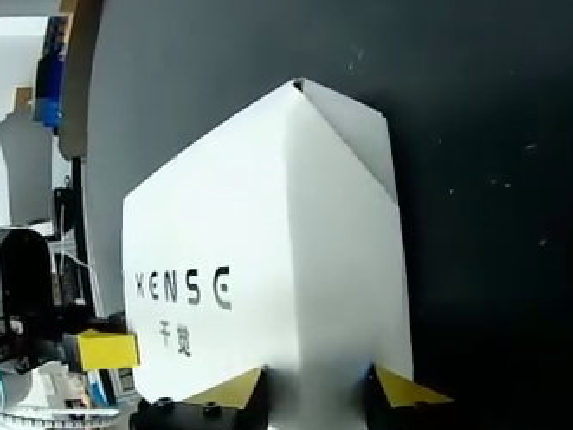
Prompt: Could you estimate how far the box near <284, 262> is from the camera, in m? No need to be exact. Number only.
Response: 0.10

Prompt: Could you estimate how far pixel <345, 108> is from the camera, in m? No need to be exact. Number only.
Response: 0.11

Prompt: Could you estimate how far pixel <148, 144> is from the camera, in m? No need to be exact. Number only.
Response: 0.33

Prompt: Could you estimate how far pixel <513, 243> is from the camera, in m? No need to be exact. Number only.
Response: 0.09

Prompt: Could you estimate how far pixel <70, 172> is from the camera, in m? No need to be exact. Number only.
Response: 1.24

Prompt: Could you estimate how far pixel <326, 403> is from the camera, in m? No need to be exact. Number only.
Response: 0.09

